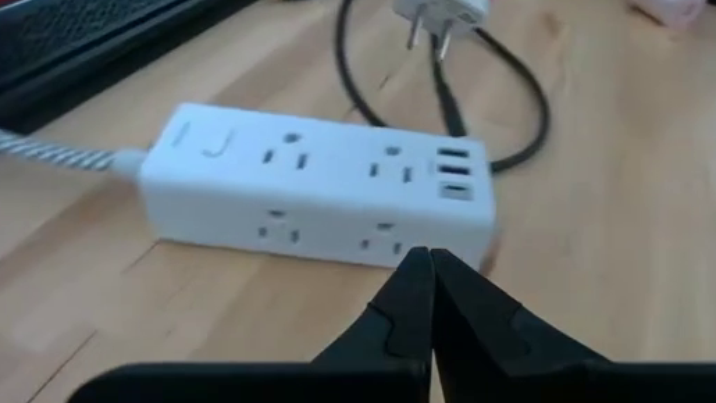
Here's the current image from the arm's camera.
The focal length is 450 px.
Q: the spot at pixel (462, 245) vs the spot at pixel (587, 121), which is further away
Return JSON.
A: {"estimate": "spot at pixel (587, 121)"}
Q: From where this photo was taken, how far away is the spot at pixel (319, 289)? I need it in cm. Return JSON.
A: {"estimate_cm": 18}
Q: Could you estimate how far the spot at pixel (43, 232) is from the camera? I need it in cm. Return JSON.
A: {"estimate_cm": 19}
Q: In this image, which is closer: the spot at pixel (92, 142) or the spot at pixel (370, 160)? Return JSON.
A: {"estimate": "spot at pixel (370, 160)"}
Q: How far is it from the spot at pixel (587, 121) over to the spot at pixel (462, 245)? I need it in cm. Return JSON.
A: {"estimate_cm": 16}
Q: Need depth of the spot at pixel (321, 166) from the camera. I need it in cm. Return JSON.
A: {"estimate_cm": 17}
